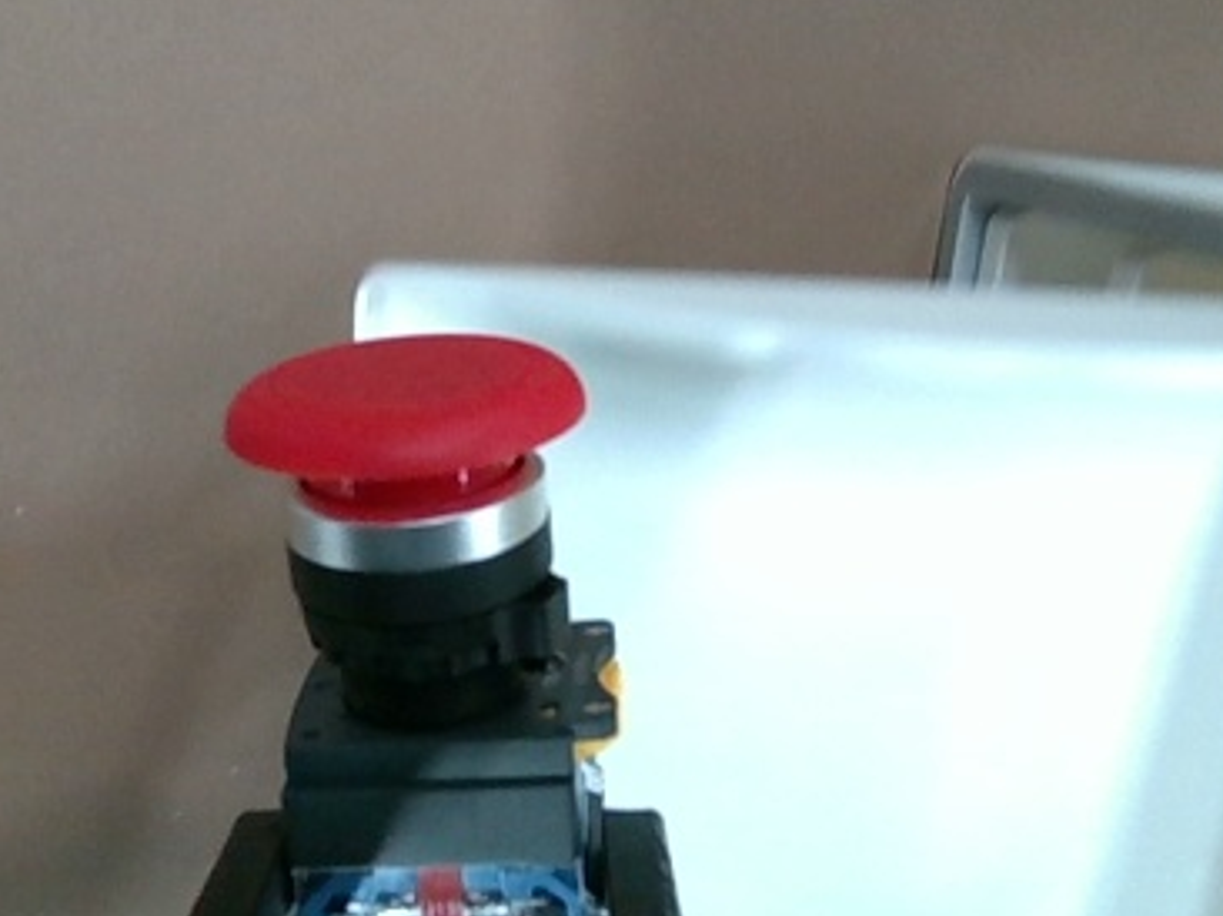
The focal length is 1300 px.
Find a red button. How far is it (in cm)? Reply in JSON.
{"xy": [416, 426], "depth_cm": 13.7}
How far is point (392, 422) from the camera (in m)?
0.14
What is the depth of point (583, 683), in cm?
15.3
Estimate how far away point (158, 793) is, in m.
0.43
